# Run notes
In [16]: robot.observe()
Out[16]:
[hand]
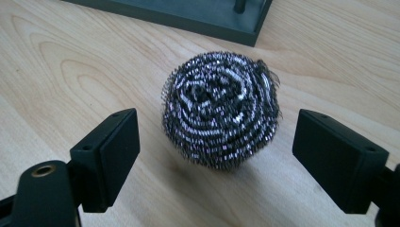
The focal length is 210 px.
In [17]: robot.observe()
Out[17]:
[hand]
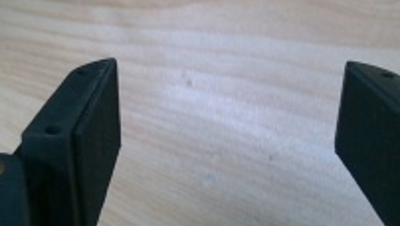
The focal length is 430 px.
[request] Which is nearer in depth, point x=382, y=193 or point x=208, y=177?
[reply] point x=382, y=193
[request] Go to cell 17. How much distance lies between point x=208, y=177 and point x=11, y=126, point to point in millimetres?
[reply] 89 mm
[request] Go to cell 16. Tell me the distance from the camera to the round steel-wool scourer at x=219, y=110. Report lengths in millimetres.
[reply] 95 mm
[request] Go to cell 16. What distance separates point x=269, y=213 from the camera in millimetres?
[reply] 119 mm
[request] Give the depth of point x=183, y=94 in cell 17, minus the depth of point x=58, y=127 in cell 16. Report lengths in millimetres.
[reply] 38 mm
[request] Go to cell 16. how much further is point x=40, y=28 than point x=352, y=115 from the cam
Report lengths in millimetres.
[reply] 29 mm
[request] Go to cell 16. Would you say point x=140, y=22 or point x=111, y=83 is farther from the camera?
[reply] point x=140, y=22
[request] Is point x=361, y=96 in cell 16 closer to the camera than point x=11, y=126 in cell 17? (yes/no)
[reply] yes
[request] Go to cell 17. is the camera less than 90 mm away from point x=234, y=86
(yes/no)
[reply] no
